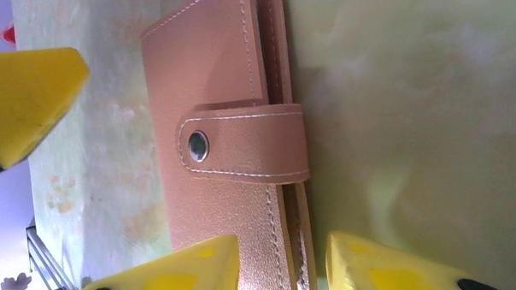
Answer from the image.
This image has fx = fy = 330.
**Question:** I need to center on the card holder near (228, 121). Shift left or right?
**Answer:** Left.

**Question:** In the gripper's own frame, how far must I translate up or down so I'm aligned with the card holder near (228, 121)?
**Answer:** Up 1.1 in.

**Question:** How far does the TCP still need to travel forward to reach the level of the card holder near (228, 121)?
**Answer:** 0.9 in.

